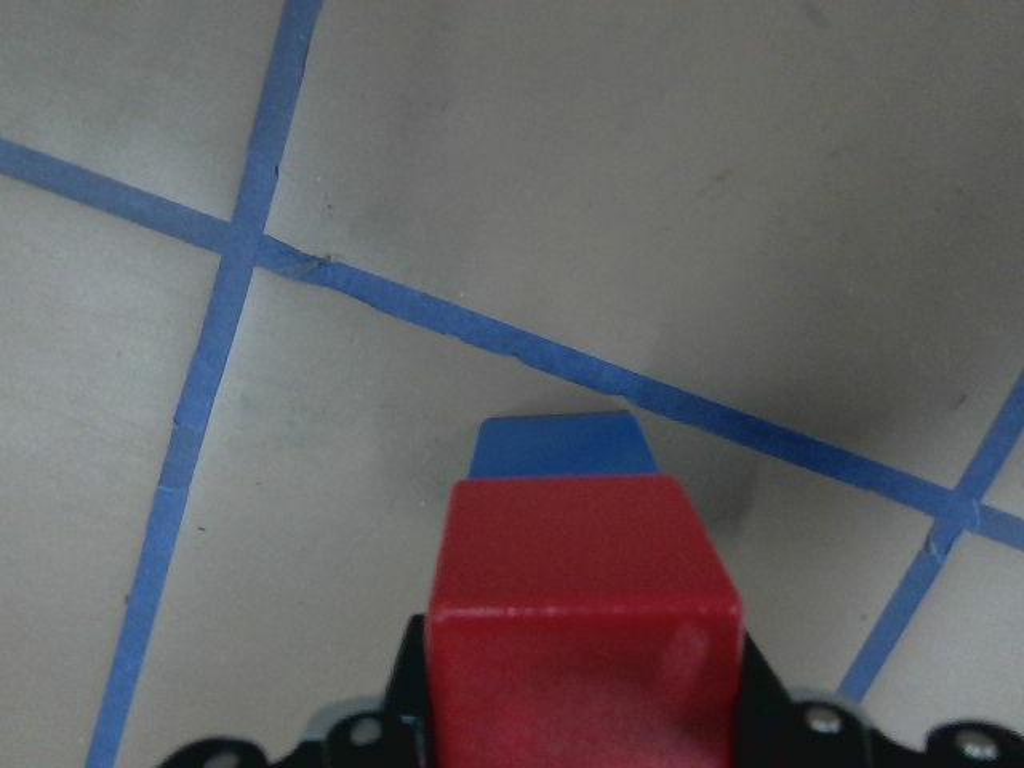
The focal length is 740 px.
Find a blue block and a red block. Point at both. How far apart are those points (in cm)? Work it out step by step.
Blue block: pixel (584, 444), depth ~ 20.3 cm
Red block: pixel (584, 631), depth ~ 11.6 cm
Difference in the image plane ~ 2.4 cm
Depth difference = 20.3 - 11.6 = 8.7 cm
Distance = sqrt(difference in the image plane**2 + depth difference**2) = sqrt(2.4**2 + 8.7**2) = 9.0 cm
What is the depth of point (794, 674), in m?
0.253
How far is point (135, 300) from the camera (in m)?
0.224
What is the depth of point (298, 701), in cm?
26.1
